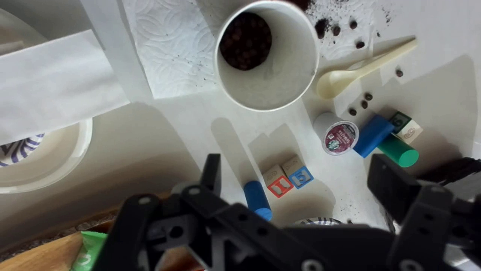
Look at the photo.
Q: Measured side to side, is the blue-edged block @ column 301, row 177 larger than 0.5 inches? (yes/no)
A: Yes
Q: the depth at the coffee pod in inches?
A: 13.8
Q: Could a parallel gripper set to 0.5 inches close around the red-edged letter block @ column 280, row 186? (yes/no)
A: No
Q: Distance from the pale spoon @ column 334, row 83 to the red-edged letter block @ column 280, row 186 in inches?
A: 6.2
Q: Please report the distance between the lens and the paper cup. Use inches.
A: 10.8
